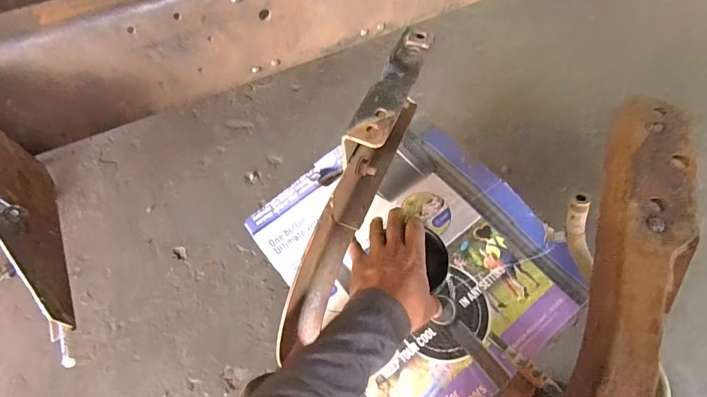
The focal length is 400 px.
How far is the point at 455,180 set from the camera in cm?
59.3

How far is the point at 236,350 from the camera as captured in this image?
755mm

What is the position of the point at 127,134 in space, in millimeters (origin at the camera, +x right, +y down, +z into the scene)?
(-585, -165, 1028)

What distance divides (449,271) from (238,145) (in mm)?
671

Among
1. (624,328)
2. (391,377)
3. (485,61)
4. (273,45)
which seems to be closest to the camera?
(624,328)

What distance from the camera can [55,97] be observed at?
25.74 inches

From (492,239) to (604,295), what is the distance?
0.25m

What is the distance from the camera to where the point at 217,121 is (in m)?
1.05

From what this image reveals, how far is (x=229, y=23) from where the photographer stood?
679 millimetres

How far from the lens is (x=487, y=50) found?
3.904ft

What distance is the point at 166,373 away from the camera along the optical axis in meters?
0.74

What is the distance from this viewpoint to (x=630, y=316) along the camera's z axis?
28.0 centimetres

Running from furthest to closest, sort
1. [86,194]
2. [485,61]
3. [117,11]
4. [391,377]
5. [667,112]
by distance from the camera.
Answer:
[485,61] > [86,194] > [117,11] > [391,377] > [667,112]

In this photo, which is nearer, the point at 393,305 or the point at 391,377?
the point at 393,305

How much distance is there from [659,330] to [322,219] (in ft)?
0.88

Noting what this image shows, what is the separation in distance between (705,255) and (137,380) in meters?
1.13

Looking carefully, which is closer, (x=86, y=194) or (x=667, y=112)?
(x=667, y=112)

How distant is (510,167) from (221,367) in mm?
755

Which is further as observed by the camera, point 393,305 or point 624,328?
point 393,305

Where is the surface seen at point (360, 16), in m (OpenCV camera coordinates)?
(0.015, -0.372, 0.811)

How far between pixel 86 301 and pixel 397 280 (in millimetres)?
718

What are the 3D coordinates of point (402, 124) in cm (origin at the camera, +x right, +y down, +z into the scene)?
(5.6, -8.6, 45.7)

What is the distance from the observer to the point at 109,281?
832 mm
